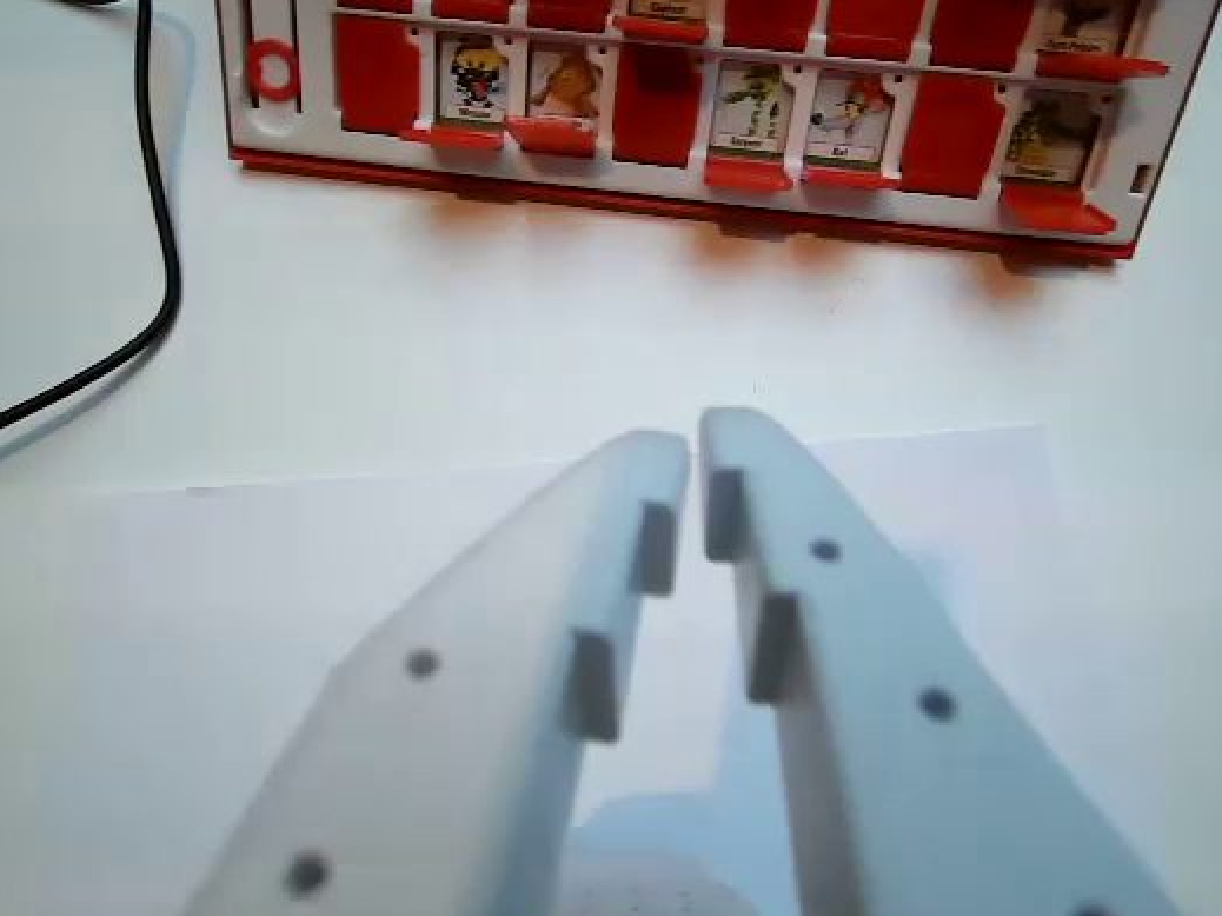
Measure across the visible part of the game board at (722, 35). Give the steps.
Physical span ≈ 30.9 cm
Endpoints: (220, 35), (1209, 35)
Apparent span = 1209 - 220 = 989 px
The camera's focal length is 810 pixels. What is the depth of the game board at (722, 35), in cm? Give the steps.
Depth = focal length · physical span / apparent span = 810 · 30.9 / 989 = 25.3 cm
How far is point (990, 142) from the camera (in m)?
0.262
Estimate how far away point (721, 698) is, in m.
0.223
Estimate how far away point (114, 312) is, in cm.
27.6
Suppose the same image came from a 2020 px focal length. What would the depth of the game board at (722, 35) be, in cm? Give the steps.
Depth = focal length · physical span / apparent span = 2020 · 30.9 / 989 = 63.1 cm
